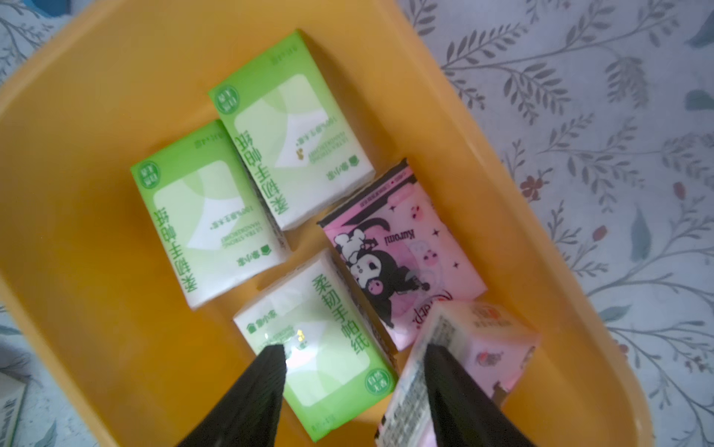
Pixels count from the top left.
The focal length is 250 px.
A person facing toward the camera: which side of the pink packet seen at (402, 255) is the green tissue packet seen at (221, 236) on for them, left or right?
A. right B. left
A
Were the green tissue packet seen at (221, 236) moved across to the gripper's other side, would it appear left of the gripper in the image?
A. no B. yes
A
With columns numbered from the right edge, is the column shift that would bring the storage box seen at (108, 95) to the centre positive or negative?
A. negative B. positive
A
